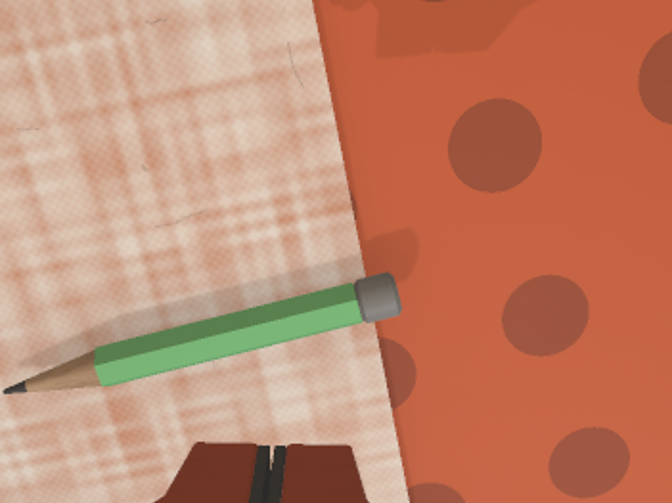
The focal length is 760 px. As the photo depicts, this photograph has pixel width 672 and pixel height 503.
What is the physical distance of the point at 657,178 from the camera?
0.168 metres

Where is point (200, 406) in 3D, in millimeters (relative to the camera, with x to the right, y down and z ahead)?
(-32, 36, 176)

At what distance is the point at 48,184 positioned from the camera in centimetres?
15.8

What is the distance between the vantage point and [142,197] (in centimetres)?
16.0

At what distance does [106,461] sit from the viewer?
17.9 cm

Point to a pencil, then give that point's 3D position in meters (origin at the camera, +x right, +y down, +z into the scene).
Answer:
[224, 335], at (-0.024, 0.018, 0.161)

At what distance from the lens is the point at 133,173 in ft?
0.519

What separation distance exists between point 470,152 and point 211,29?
60 mm

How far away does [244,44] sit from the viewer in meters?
0.152

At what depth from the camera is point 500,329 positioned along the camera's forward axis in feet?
0.582

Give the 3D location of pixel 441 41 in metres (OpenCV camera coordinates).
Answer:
(0.022, -0.043, 0.156)

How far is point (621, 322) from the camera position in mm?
179
